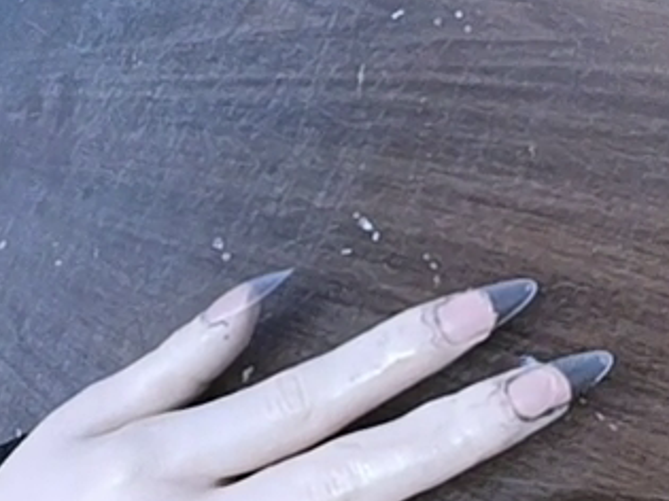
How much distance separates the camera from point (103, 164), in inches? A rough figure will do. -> 10 in
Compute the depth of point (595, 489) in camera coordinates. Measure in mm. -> 132 mm
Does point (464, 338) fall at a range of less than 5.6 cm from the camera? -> No
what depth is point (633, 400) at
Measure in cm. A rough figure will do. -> 14 cm
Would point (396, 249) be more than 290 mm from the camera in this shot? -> No
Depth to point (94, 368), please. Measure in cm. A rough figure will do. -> 22 cm
